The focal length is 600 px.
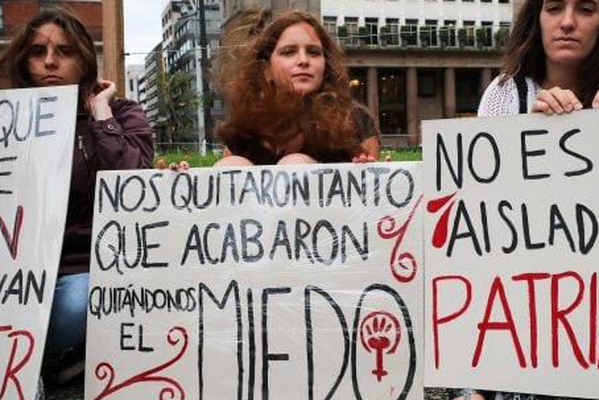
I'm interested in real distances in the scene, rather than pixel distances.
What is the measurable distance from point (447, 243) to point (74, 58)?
1724mm

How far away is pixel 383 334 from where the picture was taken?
188cm

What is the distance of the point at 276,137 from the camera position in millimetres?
2689

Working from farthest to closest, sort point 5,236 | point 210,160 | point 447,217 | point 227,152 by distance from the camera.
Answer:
point 210,160, point 227,152, point 5,236, point 447,217

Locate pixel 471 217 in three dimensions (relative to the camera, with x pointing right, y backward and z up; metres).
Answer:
(0.55, -1.84, -0.05)

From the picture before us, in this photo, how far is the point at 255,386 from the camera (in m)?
1.95

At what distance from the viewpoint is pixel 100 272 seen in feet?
7.22

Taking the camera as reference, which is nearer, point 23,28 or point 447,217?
point 447,217

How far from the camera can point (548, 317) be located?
5.65 feet

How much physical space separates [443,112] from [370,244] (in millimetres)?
35514

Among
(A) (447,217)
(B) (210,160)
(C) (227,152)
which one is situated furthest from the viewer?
(B) (210,160)

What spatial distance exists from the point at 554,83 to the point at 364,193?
88cm

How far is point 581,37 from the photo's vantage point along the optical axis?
2064 millimetres

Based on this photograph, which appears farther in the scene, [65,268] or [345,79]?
[345,79]

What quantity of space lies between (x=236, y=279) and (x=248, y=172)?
376mm

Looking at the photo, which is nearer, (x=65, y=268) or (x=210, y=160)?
(x=65, y=268)

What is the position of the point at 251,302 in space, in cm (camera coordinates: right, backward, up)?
(-16, -201, -34)

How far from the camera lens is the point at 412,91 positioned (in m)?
35.1

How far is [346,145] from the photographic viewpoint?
8.63 feet

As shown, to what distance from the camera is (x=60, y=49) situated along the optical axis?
101 inches

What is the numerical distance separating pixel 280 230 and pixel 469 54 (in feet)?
116

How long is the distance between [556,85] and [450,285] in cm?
94

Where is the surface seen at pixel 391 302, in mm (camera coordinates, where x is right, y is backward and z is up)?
(297, -1896, -331)
